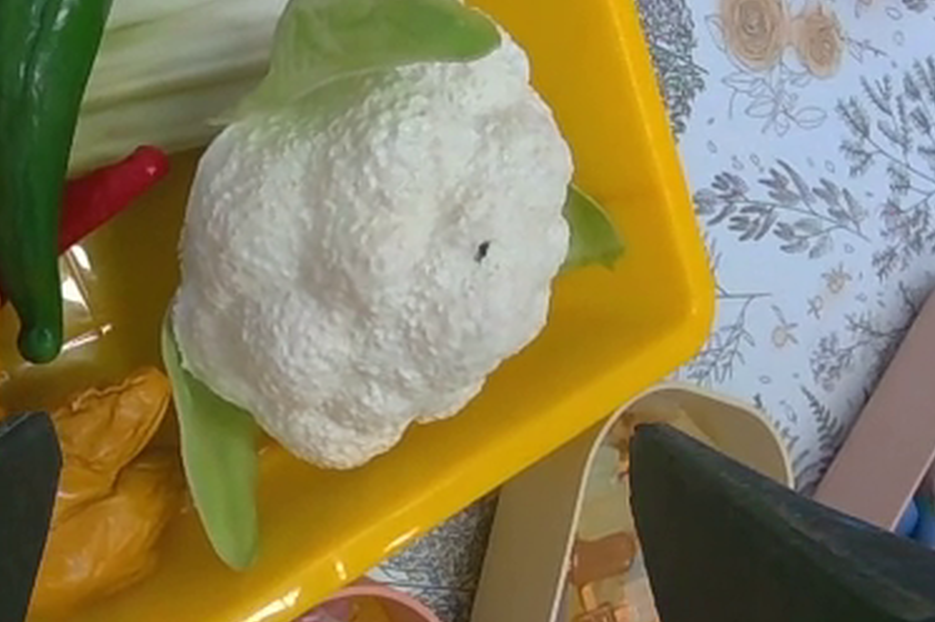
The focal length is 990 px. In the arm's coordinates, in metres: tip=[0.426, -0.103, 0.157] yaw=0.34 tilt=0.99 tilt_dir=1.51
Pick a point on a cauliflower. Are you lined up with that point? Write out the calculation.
Cauliflower: at (377, 242)
Spot straight below the gripper: (139, 402)
Gap right in the picture ≈ 0.035 m
Gap up in the picture ≈ 0.036 m
Picture right, in the arm's axes = (cos(yaw), sin(yaw)) = (cos(0.34), sin(0.34)) = (0.943, 0.333)
Picture up, in the arm's axes = (-sin(yaw), cos(yaw)) = (-0.333, 0.943)
Move = gap right × picture right + gap up × picture up = 0.035 × (0.943, 0.333) + 0.036 × (-0.333, 0.943) = (0.021, 0.046) m
Target = tip + move = (0.426, -0.103) + (0.021, 0.046) = (0.447, -0.057) m
Distance to move = √(0.021² + 0.046²) = 0.051 m
Lined up (within 0.02 m)? 0.051 ≥ 0.02, so no
